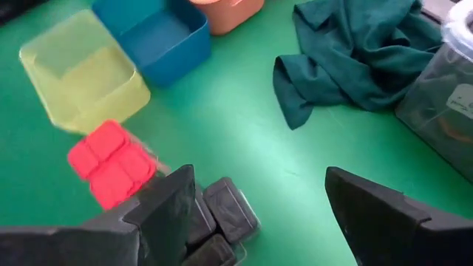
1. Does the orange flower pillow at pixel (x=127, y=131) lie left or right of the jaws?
This image doesn't seem to have an orange flower pillow in it.
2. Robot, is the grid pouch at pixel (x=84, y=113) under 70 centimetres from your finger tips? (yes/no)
This photo doesn't show any grid pouch.
